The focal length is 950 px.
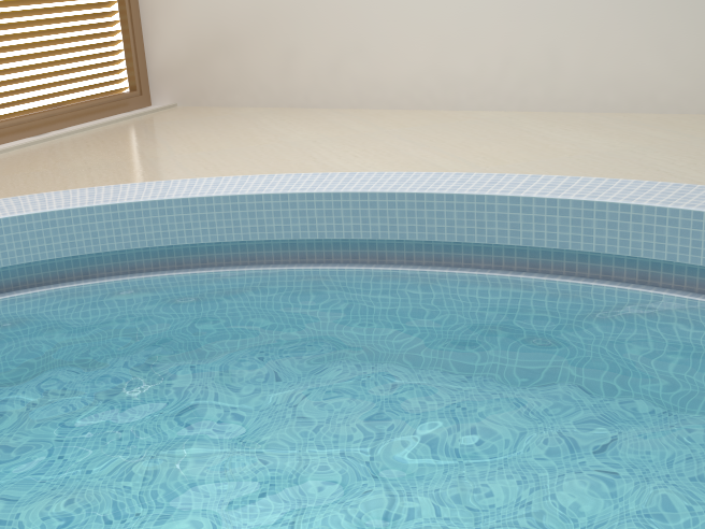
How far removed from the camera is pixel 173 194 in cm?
402

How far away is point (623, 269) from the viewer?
366 cm

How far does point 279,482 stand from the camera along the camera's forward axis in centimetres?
239

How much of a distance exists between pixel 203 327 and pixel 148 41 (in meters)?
4.19

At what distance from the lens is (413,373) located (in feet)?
9.72

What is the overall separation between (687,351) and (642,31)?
10.2ft

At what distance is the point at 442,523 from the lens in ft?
7.12

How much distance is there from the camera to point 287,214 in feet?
13.0

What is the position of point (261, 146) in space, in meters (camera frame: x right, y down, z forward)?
(-0.51, -0.66, 5.38)

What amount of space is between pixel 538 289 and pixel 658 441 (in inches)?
47.9

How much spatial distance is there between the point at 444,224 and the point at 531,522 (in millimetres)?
1828

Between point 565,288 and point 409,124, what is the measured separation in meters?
2.43

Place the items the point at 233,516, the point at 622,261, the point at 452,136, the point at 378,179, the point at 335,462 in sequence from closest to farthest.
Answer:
the point at 233,516 → the point at 335,462 → the point at 622,261 → the point at 378,179 → the point at 452,136

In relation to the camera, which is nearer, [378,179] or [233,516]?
[233,516]

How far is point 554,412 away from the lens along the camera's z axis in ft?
8.72

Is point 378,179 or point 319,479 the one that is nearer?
point 319,479

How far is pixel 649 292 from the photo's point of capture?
3519 millimetres

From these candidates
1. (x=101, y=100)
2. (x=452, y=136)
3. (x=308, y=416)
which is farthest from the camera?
(x=101, y=100)

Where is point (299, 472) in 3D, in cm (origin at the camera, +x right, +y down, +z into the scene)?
(-14, 53, 243)

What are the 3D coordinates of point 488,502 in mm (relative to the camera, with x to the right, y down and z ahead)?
(322, 564, 2240)

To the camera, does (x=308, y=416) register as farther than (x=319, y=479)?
Yes

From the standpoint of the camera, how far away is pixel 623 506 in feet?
7.18

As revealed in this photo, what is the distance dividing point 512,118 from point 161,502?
4.02m
